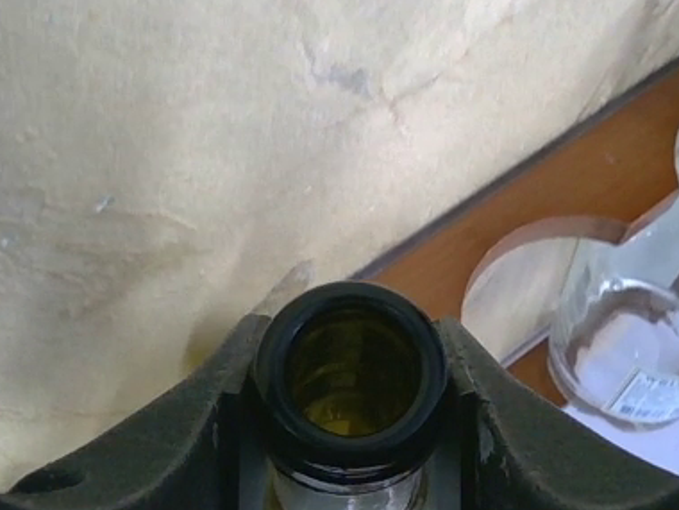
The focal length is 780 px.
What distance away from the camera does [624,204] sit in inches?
10.20

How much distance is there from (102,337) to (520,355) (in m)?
0.286

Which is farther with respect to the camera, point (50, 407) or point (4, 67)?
point (50, 407)

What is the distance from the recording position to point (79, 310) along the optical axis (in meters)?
0.182

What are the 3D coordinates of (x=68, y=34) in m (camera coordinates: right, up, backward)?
(-0.045, 0.036, -0.129)

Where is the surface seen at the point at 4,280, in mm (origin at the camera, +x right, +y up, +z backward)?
(-69, -5, -161)

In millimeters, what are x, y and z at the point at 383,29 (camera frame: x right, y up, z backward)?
(10, 51, -176)

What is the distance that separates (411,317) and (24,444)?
0.135 metres

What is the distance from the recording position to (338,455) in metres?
0.115

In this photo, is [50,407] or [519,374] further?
[519,374]

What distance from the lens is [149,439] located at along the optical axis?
0.287 feet

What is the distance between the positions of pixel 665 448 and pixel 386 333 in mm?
357

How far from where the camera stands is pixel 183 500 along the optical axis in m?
0.075

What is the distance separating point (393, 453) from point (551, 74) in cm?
16.1

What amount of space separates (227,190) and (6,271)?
52 mm

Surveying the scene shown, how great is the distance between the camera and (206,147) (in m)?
0.169

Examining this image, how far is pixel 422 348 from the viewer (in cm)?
12.2

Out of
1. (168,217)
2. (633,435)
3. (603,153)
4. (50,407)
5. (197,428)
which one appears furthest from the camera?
(633,435)

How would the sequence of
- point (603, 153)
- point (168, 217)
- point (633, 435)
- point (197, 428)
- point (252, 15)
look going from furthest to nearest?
point (633, 435) > point (603, 153) > point (168, 217) > point (252, 15) > point (197, 428)

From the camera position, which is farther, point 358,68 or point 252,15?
point 358,68

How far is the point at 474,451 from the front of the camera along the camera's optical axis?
9.7cm

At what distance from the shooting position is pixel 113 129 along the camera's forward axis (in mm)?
150

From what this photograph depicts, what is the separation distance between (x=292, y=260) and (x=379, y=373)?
95 millimetres
